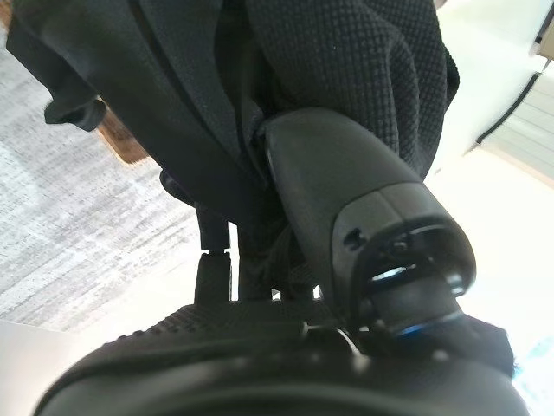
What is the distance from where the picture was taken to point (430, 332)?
0.048 m
